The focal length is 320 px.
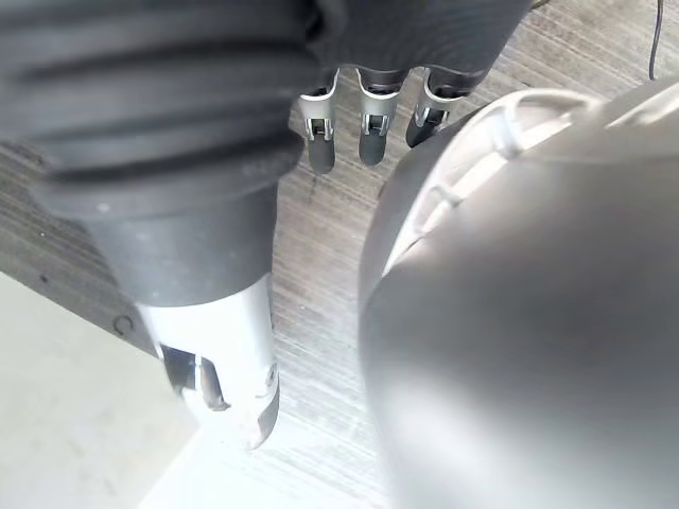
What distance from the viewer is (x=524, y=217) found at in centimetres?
9.9

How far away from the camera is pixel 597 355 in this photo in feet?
0.217

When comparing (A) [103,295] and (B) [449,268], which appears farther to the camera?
(A) [103,295]

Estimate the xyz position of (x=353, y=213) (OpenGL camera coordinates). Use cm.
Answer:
(4.2, 9.7, -59.3)

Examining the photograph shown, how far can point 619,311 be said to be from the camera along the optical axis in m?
0.067

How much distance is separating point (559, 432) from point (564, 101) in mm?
142

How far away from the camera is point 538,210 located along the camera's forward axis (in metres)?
0.097

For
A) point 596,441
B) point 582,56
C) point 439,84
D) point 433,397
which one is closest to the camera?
point 596,441

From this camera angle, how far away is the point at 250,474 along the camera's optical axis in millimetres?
700

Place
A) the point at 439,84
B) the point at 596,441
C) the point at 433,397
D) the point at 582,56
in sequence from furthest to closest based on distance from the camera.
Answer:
the point at 582,56 → the point at 439,84 → the point at 433,397 → the point at 596,441

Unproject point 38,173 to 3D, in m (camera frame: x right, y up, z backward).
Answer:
(-0.592, 0.188, -0.644)

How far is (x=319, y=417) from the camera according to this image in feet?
2.179

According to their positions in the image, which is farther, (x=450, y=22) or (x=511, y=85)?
(x=511, y=85)

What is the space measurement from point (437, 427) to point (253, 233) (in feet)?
0.228

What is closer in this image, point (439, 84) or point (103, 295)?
point (439, 84)

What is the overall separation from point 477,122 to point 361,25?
0.078 metres

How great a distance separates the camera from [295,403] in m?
0.664

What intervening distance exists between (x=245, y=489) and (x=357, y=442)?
0.907 feet

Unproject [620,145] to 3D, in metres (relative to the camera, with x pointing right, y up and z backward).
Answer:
(0.088, 0.037, -0.097)

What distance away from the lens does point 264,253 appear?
71mm

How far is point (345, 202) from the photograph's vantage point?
0.591m

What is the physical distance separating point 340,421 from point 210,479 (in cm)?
33.0
